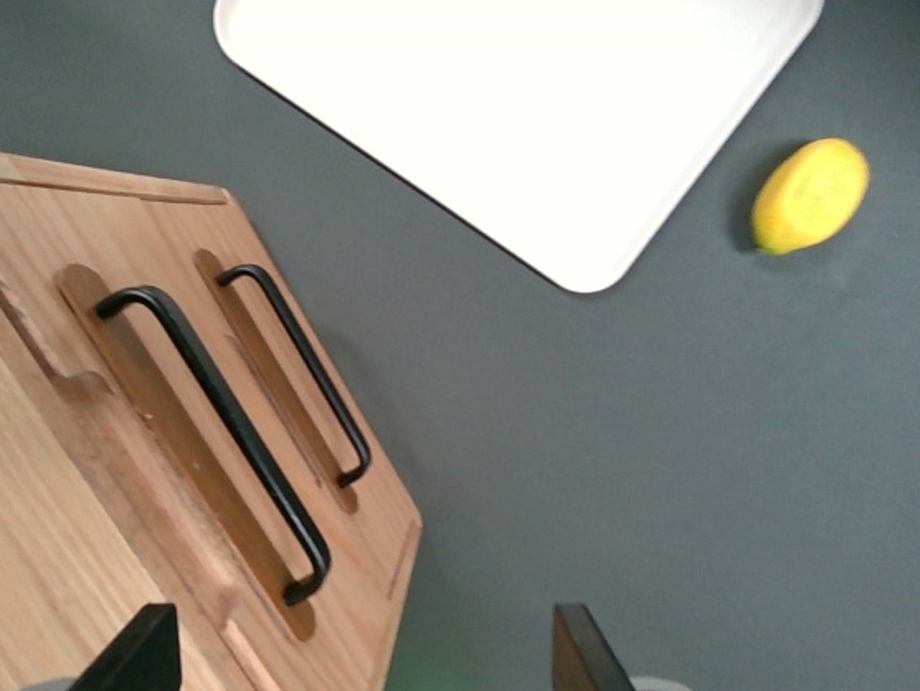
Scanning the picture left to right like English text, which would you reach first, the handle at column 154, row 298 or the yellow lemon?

the handle

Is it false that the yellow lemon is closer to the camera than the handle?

yes

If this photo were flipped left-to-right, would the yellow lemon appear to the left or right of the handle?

left

